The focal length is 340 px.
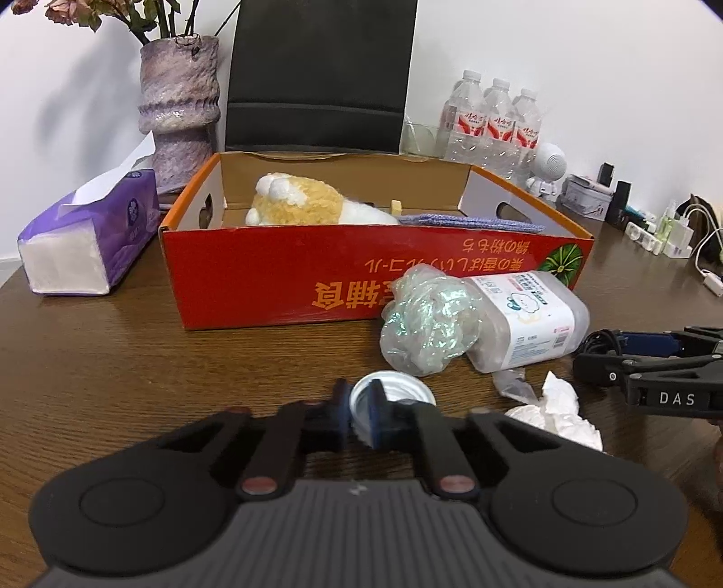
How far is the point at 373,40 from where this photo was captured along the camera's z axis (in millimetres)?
364

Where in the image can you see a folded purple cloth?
[470,223]

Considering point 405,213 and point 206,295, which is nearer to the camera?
point 206,295

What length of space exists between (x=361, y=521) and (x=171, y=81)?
0.518 metres

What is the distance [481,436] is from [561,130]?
2.488ft

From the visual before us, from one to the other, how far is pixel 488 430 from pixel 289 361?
133 millimetres

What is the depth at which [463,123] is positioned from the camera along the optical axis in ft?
1.642

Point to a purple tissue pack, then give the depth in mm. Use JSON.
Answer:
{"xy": [91, 235], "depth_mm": 186}

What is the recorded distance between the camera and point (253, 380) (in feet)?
0.576

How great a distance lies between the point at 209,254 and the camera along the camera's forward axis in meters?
0.170

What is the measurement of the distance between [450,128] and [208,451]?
0.595 metres

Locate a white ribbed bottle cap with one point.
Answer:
[392, 398]

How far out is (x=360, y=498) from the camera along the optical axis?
0.055m

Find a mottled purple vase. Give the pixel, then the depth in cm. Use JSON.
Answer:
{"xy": [179, 109], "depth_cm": 36.7}

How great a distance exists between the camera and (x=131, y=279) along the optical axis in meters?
0.239

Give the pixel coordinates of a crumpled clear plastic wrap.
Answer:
(427, 324)

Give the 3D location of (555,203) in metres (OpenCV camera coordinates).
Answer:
(0.444, -0.226, 0.648)

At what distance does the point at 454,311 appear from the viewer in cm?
16.4

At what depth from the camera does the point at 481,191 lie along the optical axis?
39.8 cm

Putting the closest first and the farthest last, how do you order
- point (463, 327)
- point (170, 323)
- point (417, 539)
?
point (417, 539), point (463, 327), point (170, 323)

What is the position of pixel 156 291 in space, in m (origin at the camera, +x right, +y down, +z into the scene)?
(-0.159, -0.010, 0.230)

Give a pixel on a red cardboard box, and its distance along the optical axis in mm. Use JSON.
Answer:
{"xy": [280, 276], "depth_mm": 190}

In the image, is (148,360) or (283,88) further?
(283,88)
